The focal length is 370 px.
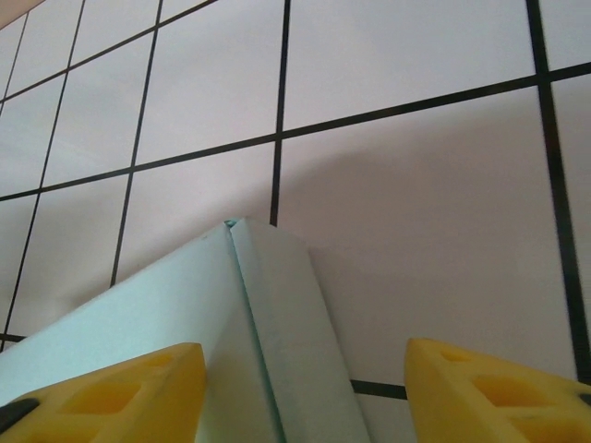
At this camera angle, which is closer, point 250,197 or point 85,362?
point 85,362

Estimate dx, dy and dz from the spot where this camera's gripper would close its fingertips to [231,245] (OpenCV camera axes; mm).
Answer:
(-20, -29, 10)

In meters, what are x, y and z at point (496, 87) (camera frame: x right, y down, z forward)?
(0.069, -0.047, 0.123)

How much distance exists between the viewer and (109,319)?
0.413ft

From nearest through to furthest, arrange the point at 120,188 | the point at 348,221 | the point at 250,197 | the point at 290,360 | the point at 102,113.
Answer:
the point at 290,360, the point at 348,221, the point at 250,197, the point at 120,188, the point at 102,113

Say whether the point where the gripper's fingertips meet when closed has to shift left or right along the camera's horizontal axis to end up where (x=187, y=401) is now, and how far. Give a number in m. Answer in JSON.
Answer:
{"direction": "left", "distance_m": 0.026}

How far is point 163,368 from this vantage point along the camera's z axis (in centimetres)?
7.5

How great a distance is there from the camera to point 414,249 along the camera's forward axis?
0.124m

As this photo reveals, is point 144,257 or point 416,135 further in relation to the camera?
point 144,257

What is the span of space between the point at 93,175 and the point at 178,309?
0.161 meters

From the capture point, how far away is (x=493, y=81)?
124 mm

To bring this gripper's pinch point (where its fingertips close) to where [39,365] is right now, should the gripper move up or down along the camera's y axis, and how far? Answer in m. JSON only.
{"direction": "down", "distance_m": 0.020}

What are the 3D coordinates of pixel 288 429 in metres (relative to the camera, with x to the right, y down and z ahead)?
(-0.002, 0.049, 0.086)

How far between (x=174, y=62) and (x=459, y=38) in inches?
6.29

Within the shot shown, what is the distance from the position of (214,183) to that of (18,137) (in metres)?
0.230

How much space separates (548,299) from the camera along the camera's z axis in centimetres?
10.2

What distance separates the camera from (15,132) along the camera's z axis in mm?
302

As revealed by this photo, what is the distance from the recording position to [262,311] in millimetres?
95

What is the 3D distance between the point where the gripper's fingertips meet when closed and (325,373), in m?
0.023

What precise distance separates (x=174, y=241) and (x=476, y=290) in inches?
5.27

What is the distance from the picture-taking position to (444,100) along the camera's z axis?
0.131 meters

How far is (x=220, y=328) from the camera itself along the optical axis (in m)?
0.100

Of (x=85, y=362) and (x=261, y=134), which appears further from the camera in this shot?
(x=261, y=134)

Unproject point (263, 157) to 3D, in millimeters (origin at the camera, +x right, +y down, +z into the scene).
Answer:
(-14, -31, 165)

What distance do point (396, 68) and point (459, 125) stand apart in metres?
0.037

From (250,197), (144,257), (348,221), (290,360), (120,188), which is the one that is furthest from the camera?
(120,188)

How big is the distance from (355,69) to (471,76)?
0.151ft
